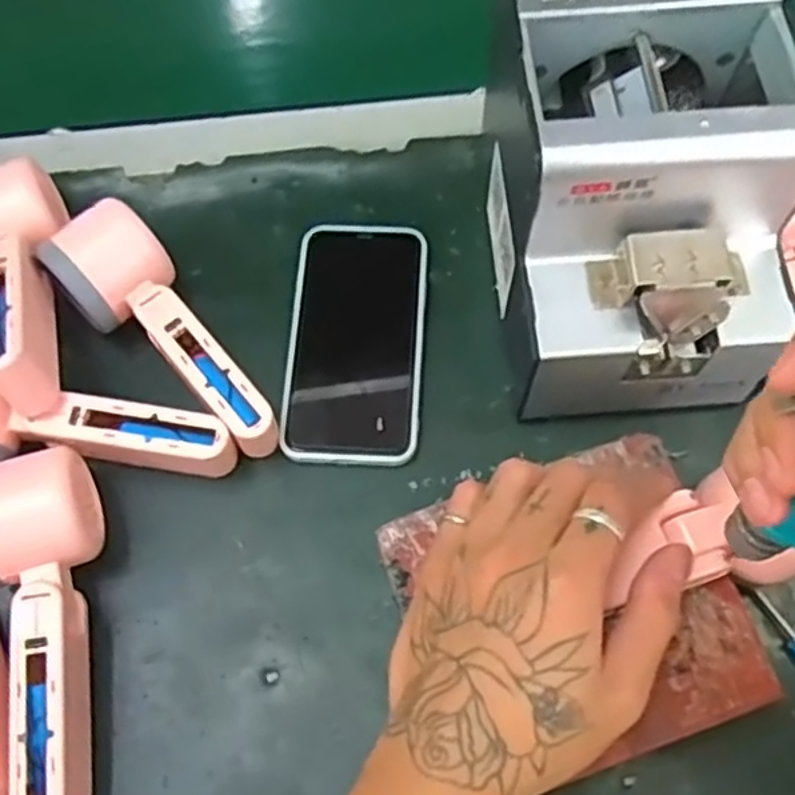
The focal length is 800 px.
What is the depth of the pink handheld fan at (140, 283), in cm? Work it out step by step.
Edge pixels: (73, 217), (263, 458)
Actual size parallel to the image plane ≈ 16.4 cm
Apparent size = √((263 − 73)² + (458 − 217)²) = 307 px
Distance from the camera = focal length × actual size ÷ apparent size = 800 × 16.4 ÷ 307 = 42.7 cm
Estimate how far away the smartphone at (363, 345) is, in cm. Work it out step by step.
Edge pixels: (361, 225), (346, 464)
Actual size parallel to the image plane ≈ 13.5 cm
Apparent size = √((361 − 346)² + (464 − 225)²) = 239 px
Distance from the camera = focal length × actual size ÷ apparent size = 800 × 13.5 ÷ 239 = 45.2 cm
